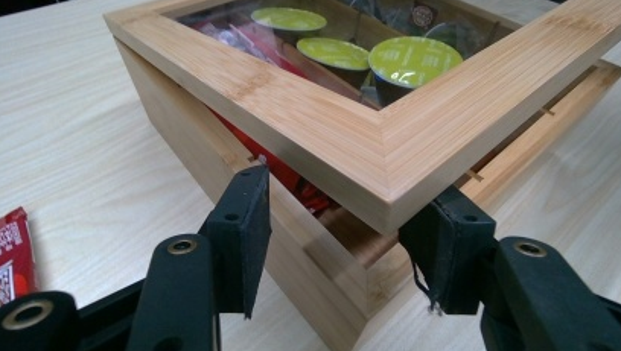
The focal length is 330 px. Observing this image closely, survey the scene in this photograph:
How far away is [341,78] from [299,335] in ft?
0.470

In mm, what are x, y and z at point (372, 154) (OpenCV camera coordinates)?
(15, -5, 78)

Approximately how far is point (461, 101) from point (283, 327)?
0.139 metres

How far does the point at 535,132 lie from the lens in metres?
0.160

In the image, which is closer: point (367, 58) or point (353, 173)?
point (353, 173)

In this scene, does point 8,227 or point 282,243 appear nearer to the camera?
point 282,243

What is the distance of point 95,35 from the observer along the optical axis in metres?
0.356

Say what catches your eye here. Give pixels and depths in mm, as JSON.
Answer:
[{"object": "box wall", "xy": [216, 155], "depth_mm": 150}]

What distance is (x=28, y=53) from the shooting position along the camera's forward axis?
33.0 centimetres

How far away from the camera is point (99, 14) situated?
0.389 m

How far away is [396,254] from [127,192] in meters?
0.188

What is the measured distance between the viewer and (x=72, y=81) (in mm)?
303

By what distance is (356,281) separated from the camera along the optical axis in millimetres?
111

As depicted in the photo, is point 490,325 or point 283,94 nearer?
point 490,325

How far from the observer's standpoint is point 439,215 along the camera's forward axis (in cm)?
7.6

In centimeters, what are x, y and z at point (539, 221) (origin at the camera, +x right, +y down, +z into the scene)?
(15.0, 3.0, 21.6)

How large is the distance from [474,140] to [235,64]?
0.089 metres

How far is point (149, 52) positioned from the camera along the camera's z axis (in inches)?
6.55
